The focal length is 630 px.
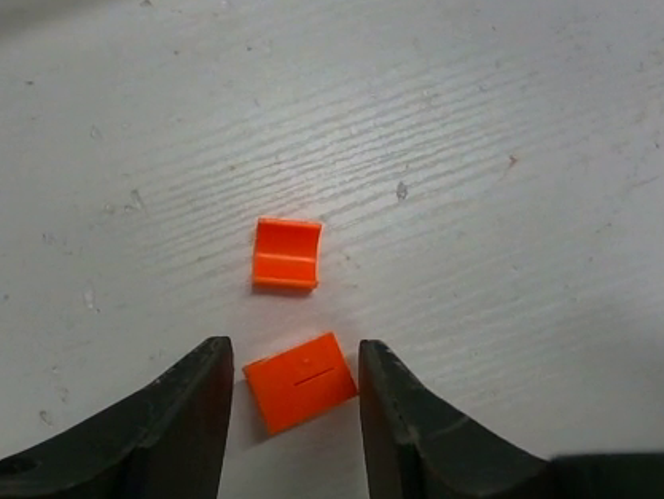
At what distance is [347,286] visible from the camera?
161 mm

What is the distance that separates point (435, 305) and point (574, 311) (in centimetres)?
3.9

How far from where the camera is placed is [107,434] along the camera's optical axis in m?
0.09

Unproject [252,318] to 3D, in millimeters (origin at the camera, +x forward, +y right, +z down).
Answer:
(156, -20, 17)

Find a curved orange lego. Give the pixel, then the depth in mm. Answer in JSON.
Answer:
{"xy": [287, 252], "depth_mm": 156}

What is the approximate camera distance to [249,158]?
16.2cm

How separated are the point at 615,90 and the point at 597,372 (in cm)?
8.0

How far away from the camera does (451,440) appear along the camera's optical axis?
84mm

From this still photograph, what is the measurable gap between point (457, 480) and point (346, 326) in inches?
3.74

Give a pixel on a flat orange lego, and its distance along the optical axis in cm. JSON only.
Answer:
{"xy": [301, 380], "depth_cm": 15.0}

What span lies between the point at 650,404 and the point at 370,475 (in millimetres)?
89

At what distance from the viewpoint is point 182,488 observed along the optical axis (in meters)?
0.09

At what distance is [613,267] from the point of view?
0.17 metres

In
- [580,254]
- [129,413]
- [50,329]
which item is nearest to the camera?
[129,413]

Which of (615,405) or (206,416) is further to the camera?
(615,405)

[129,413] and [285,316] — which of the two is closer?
[129,413]

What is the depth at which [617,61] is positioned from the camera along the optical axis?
0.596 feet

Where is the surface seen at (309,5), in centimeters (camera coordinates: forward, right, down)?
(17.1, -0.6, -6.5)

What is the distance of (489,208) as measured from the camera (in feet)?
0.56
